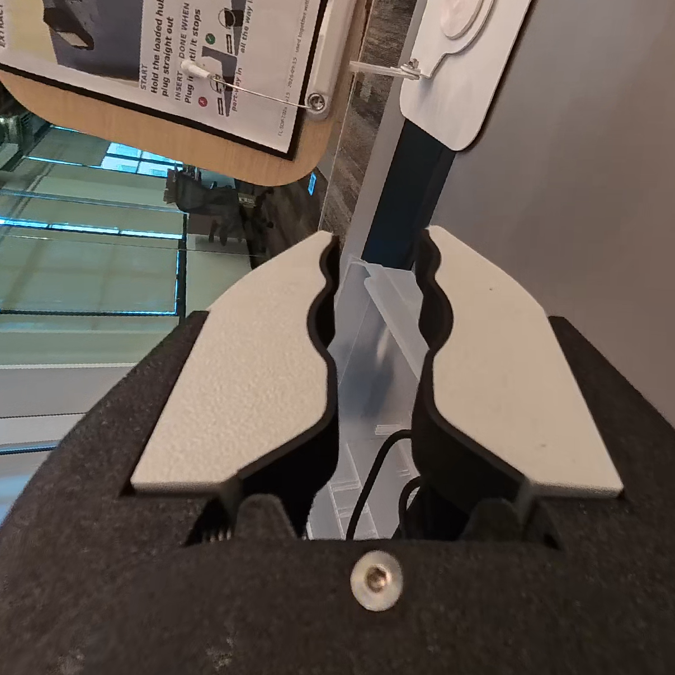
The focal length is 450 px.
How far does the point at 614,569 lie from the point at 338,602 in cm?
3.3

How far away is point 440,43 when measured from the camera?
0.373 meters

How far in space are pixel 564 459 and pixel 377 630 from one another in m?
0.035

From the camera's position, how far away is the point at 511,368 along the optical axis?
0.263 feet

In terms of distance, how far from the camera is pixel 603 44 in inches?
8.87

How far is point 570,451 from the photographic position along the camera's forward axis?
68 millimetres

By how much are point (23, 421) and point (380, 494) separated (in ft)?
11.201

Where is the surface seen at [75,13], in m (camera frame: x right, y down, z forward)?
(-0.166, -0.209, 0.278)

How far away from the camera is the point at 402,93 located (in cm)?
44.8

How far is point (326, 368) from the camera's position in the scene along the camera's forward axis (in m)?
0.083

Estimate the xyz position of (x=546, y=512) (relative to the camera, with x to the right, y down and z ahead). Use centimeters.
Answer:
(2.9, 2.3, 6.3)

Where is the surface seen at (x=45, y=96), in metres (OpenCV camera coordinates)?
(-0.202, -0.171, 0.316)

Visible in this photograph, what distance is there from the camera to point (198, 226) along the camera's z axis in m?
5.002

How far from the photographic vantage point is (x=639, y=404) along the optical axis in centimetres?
7.3

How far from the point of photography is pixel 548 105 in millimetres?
267

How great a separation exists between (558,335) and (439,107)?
1.203 ft
